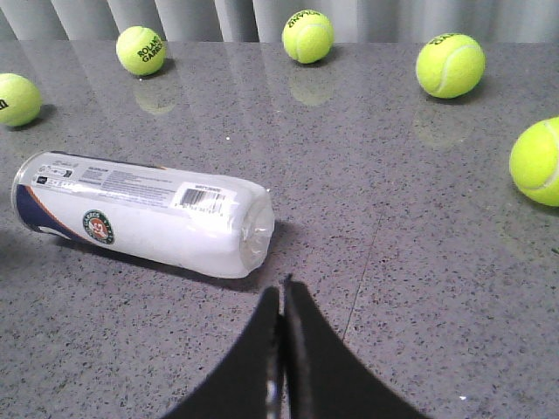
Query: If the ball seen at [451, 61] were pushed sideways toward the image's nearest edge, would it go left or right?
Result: right
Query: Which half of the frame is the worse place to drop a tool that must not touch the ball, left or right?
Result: right
